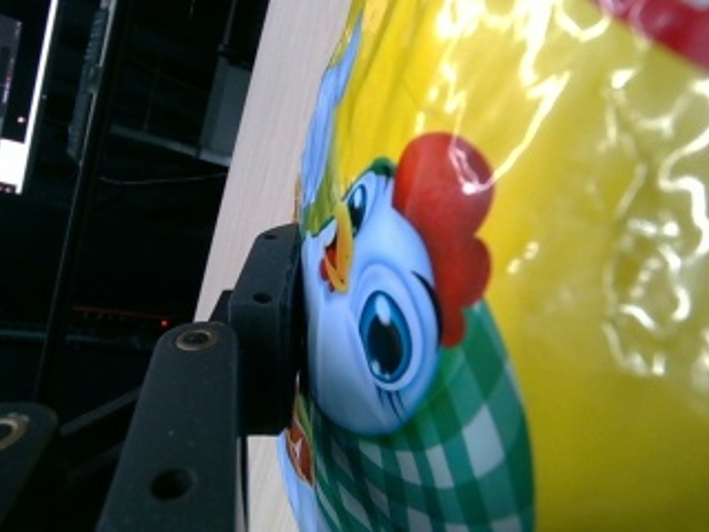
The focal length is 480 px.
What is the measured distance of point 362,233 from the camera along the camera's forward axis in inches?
3.00

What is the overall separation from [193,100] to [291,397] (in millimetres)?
1975

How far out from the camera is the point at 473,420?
0.200 feet

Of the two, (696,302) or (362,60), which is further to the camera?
(362,60)

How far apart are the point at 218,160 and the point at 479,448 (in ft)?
5.53

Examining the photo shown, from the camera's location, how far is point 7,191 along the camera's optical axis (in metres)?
1.40

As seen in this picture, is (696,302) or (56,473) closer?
(696,302)

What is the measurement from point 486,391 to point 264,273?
0.06m

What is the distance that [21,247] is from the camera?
1540 mm

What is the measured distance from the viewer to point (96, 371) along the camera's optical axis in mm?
1536

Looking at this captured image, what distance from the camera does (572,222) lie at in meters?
0.05

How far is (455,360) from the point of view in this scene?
6.2 cm

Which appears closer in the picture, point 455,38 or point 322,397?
point 455,38

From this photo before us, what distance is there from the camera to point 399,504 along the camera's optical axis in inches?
2.86

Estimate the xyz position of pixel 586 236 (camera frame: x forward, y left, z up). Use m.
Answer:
(0.050, -0.024, 0.003)

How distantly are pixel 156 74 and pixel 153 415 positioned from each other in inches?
78.11

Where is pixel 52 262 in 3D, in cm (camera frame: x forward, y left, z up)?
(159.2, 101.6, 1.1)

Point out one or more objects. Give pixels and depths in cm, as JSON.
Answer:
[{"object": "cartoon chicken", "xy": [377, 322], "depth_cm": 7.3}]
